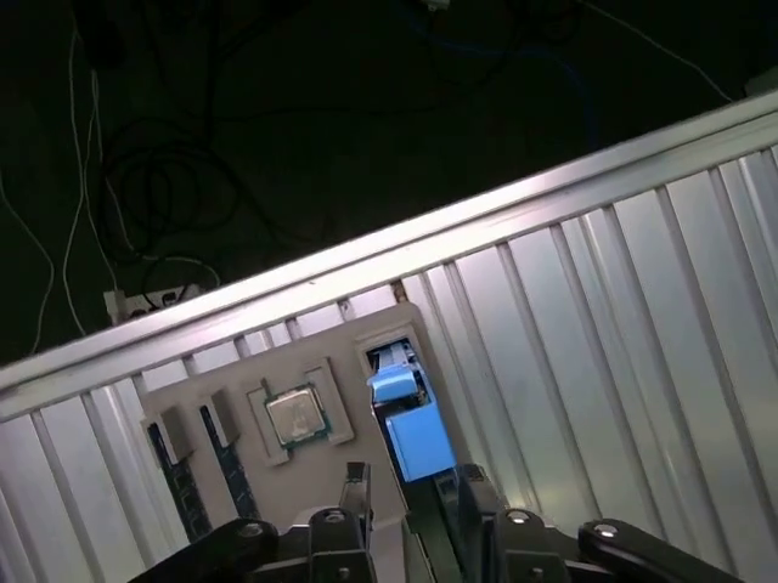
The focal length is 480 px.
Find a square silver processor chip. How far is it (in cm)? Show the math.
Position in the image: (296, 413)
Edges: (287, 392), (305, 438)
Size in the image = √((305 - 287)² + (438 - 392)²) = 49 px
Actual size ≈ 3.4 cm
Distance = focal length × actual size / size in the image = 480 × 3.4 / 49 = 33.3 cm
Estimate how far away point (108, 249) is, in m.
1.190
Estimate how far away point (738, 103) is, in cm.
33.5
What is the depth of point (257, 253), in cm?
117.3
